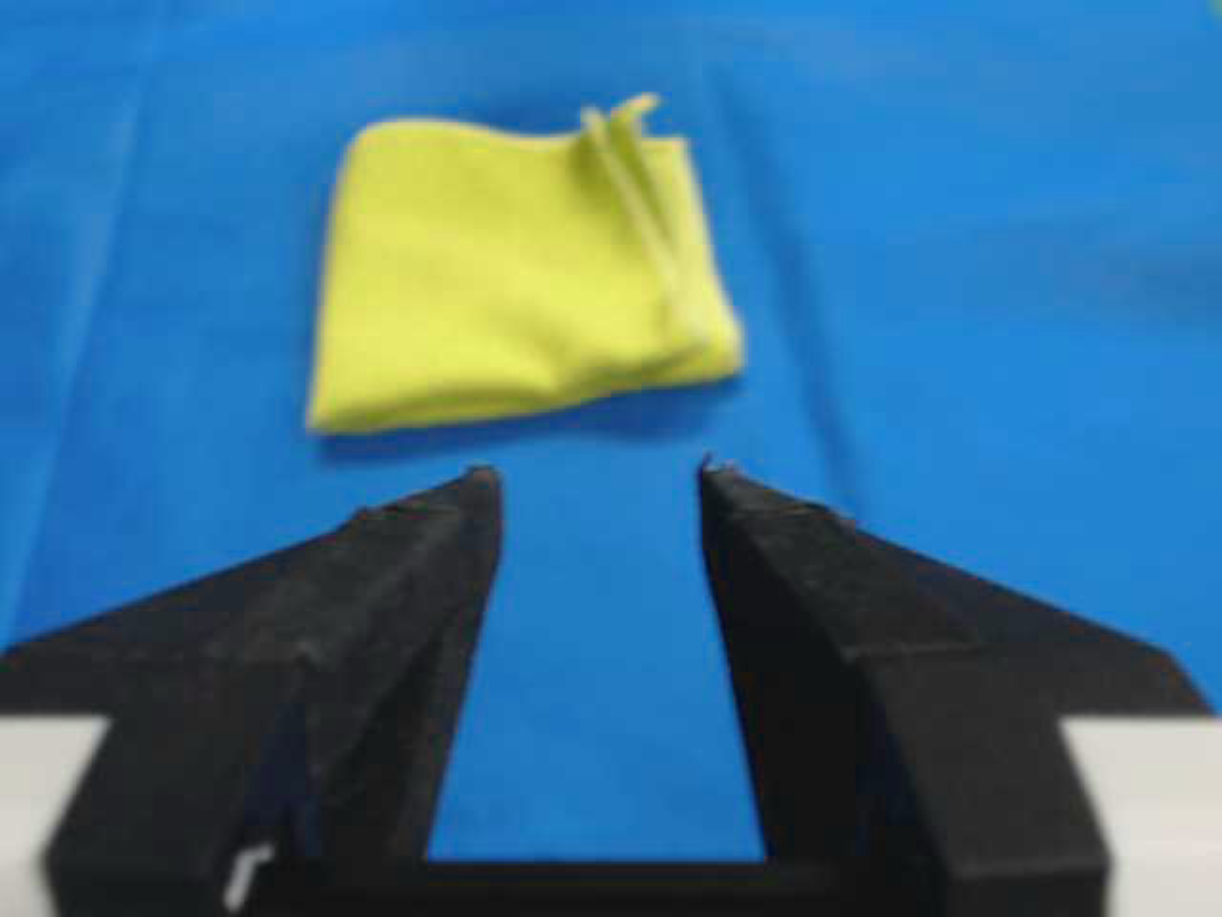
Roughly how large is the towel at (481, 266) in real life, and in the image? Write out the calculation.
True size ≈ 14.9 cm
Edges: (320, 283), (711, 242)
Size in pixels = √((711 − 320)² + (283 − 242)²) = 393 px
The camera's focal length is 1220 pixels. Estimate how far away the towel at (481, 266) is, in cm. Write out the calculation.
Distance = focal length × true size / size in pixels = 1220 × 14.9 / 393 = 46.3 cm
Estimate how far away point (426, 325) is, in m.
0.440
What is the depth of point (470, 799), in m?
0.363
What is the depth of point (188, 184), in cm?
52.6
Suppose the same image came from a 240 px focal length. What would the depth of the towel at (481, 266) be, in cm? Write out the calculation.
Distance = focal length × true size / size in pixels = 240 × 14.9 / 393 = 9.1 cm
